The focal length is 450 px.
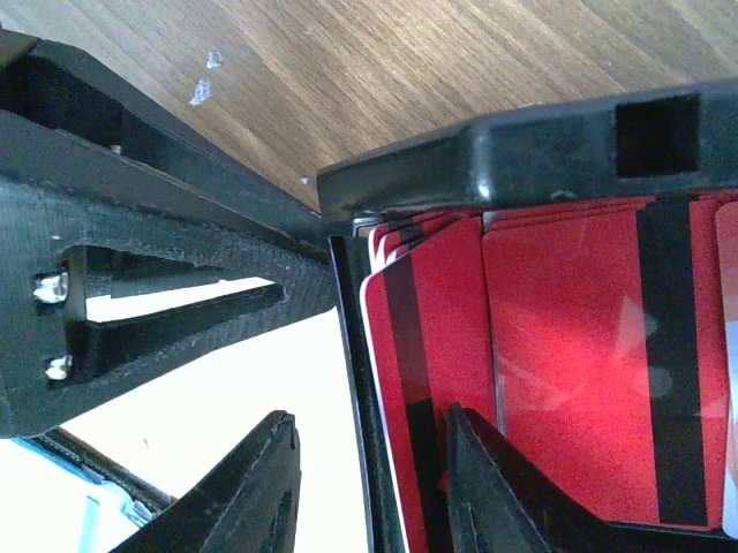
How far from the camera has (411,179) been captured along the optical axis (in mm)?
59

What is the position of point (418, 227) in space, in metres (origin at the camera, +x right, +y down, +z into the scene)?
(0.009, -0.010, 0.089)

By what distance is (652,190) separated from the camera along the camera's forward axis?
0.138 feet

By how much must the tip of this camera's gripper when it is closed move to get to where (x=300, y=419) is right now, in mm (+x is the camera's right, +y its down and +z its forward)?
(-25, 17, 62)

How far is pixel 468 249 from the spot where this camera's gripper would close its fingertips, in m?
0.047

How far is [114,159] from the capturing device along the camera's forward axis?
0.081 m

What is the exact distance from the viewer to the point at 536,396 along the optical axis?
121 mm

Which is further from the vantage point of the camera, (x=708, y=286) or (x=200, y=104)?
(x=200, y=104)

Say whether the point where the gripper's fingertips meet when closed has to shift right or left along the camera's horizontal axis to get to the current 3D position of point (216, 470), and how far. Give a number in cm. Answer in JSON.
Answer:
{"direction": "left", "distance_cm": 2.4}

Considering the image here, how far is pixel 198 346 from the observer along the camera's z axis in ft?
0.347

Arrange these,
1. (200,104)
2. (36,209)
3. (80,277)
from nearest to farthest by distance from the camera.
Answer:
(36,209) < (80,277) < (200,104)

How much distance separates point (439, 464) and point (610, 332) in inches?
2.18

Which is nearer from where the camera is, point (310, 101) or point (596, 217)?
point (596, 217)

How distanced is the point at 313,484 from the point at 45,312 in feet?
0.375

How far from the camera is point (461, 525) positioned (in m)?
0.089

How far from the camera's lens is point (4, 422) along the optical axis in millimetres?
87

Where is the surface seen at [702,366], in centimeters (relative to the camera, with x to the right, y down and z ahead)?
(7.9, 2.1, 10.7)

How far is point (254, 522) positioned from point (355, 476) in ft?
0.305

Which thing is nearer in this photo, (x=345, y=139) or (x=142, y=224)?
(x=142, y=224)

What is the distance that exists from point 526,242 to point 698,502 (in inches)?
3.19

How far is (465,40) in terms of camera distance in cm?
11.4

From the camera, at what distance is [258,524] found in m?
0.072

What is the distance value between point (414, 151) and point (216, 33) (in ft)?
0.357

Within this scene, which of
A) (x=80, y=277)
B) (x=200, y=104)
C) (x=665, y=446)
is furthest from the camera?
(x=200, y=104)

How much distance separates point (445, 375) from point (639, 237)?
0.183 feet

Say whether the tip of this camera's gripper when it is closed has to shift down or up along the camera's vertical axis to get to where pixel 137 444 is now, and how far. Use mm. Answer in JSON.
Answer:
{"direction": "down", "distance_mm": 37}

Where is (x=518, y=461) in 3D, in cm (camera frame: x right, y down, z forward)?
(2.3, 2.8, 6.8)
